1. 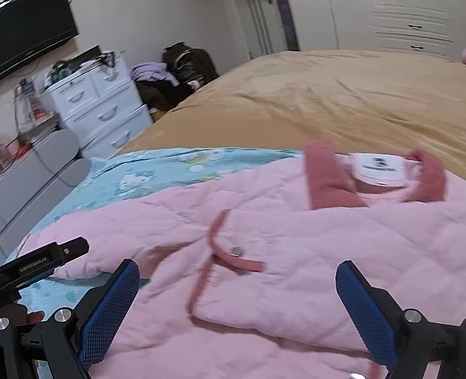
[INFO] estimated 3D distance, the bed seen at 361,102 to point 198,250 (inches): 23.9
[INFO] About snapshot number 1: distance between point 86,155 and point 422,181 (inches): 58.8
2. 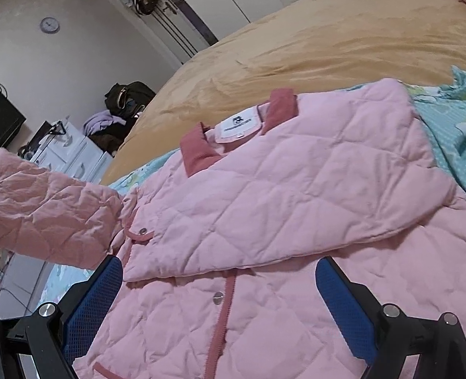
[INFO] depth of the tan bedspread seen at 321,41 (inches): 22.4
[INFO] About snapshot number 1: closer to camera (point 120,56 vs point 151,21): point 120,56
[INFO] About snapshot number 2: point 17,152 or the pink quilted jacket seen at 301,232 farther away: point 17,152
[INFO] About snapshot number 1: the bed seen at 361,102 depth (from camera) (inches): 23.9
